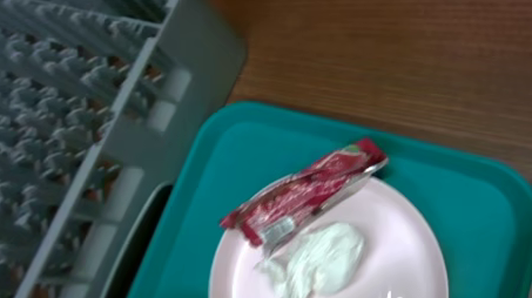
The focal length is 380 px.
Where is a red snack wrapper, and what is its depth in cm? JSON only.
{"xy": [285, 203], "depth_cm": 31.2}
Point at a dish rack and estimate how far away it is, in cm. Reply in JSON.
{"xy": [33, 223], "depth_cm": 40.1}
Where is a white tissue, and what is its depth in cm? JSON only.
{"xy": [315, 268], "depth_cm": 27.8}
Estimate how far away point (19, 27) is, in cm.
45.2
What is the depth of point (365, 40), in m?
0.358
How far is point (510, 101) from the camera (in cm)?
30.5
